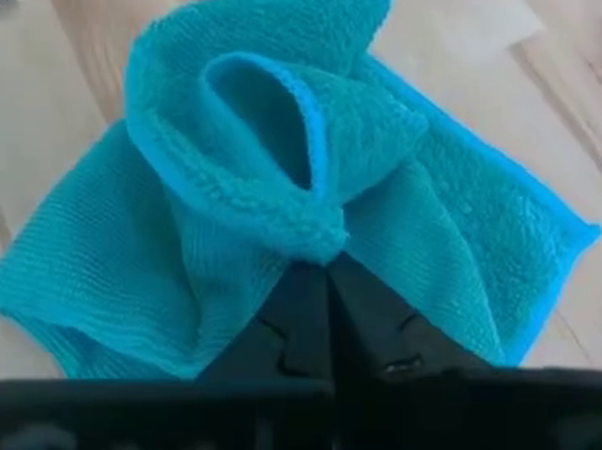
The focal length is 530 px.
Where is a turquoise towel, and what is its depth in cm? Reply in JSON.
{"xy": [279, 160], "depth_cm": 13.5}
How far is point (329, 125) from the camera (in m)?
0.134
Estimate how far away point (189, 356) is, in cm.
14.2
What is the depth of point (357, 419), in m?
0.074
